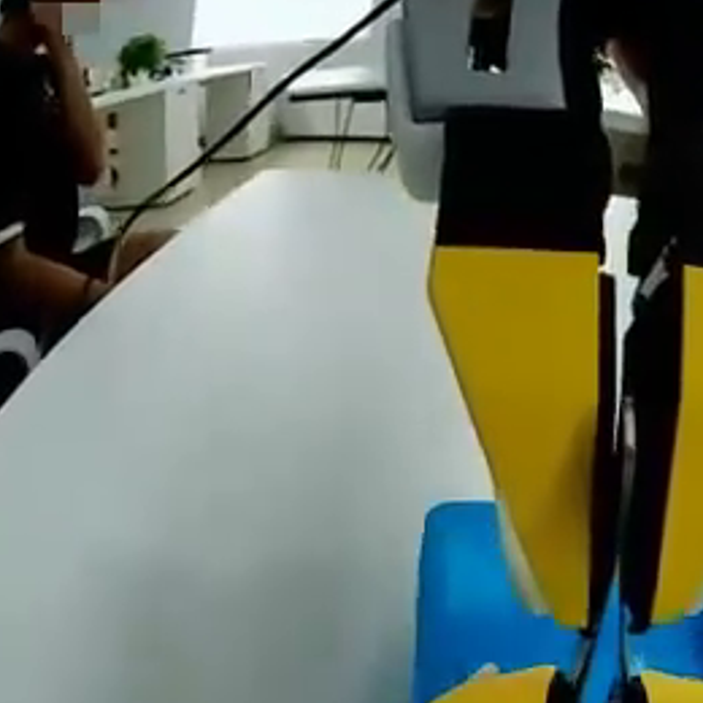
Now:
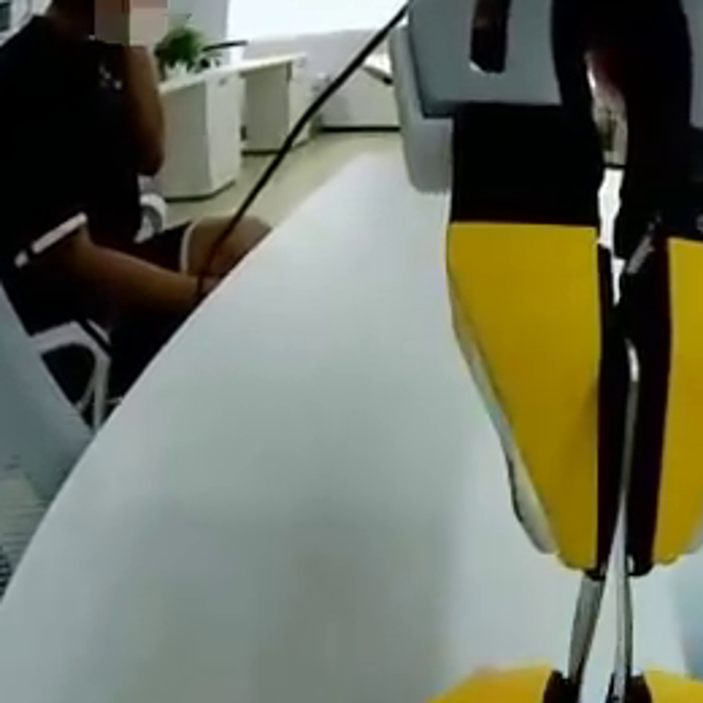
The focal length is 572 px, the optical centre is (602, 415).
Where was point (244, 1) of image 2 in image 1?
[209, 10]
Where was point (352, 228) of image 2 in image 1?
[228, 245]
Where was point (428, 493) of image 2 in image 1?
[202, 485]
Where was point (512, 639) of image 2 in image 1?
[228, 613]
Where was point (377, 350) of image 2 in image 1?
[205, 359]
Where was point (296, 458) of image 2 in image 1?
[115, 452]
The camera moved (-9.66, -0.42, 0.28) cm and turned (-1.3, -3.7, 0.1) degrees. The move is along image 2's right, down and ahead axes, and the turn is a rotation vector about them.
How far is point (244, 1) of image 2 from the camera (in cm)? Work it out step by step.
Same point in image 1: (209, 10)
Lens distortion: too large to triangulate
Depth: about 291.8 cm
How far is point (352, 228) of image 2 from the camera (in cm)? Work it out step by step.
Same point in image 1: (228, 245)
Lens distortion: too large to triangulate
Depth: about 42.4 cm
